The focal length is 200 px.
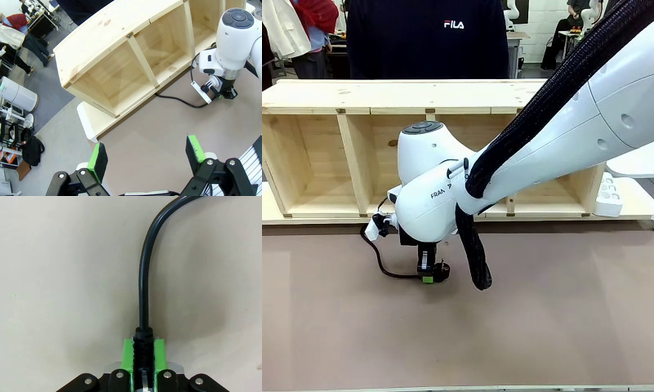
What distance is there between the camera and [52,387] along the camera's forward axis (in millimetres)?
185

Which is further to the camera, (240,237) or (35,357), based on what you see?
(35,357)

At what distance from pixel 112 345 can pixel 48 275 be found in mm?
75

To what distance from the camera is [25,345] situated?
0.168 meters

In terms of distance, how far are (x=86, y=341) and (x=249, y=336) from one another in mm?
141

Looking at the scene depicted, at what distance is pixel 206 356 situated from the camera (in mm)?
164

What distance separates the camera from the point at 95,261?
141mm

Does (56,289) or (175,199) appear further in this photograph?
(56,289)

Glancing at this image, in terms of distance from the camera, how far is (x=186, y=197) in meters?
0.119

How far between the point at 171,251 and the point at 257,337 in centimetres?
11.1

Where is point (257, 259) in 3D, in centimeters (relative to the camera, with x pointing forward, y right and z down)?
(13.4, 9.6, -2.7)

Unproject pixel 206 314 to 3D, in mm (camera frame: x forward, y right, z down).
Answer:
(151, 58, 15)

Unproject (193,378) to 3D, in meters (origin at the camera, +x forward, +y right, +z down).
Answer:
(0.096, 0.032, 0.044)

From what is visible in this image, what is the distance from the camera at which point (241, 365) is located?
166mm

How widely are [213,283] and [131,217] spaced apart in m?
0.076

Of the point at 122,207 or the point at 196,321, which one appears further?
the point at 196,321

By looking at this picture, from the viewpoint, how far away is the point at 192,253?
0.448 ft

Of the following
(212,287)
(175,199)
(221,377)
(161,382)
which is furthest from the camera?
(221,377)

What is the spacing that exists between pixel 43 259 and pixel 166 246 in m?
0.089

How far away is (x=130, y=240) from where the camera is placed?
0.136 metres

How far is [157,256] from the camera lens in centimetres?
13.8

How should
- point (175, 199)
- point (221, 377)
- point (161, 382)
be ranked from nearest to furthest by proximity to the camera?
1. point (161, 382)
2. point (175, 199)
3. point (221, 377)
